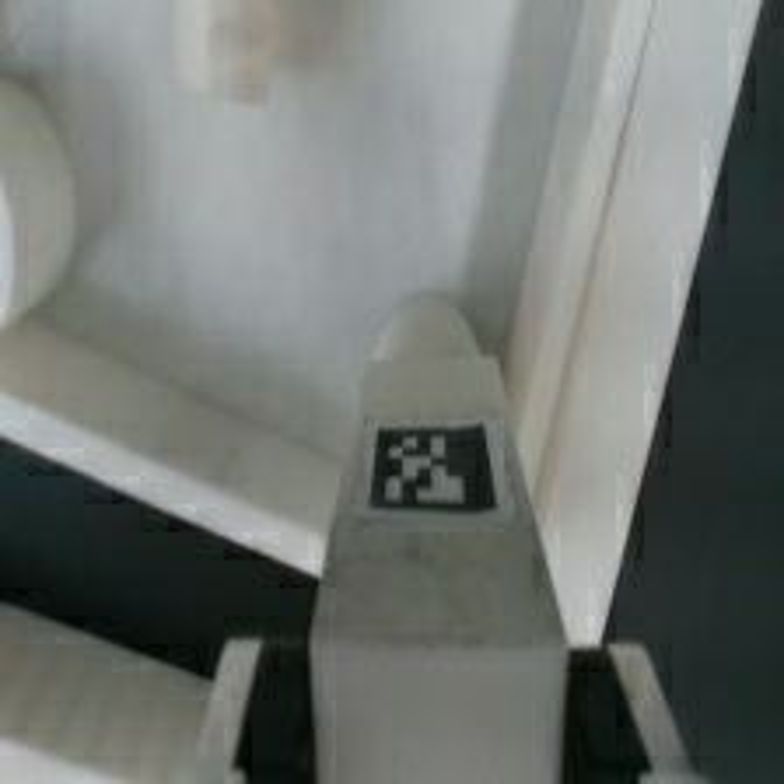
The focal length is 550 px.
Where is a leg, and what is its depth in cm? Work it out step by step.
Pixel: (439, 526)
Endpoints: (330, 540), (537, 540)
Size in pixels = 537 - 330 = 207 px
Actual size ≈ 2.8 cm
Distance from the camera = focal length · actual size / size in pixels = 550 · 2.8 / 207 = 7.4 cm
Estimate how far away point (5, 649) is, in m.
0.163
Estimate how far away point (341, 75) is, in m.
0.139
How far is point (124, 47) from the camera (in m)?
0.138
